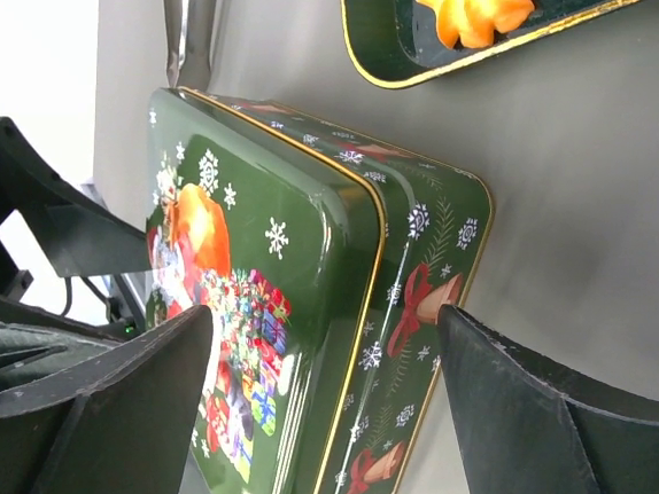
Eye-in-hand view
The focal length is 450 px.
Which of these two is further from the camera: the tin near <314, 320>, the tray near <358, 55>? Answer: The tray
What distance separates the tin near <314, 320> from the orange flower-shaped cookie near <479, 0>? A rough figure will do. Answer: 11 cm
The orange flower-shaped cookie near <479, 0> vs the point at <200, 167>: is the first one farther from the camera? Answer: No
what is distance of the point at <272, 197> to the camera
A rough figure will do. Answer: 14 cm
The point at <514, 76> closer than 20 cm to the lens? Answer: Yes
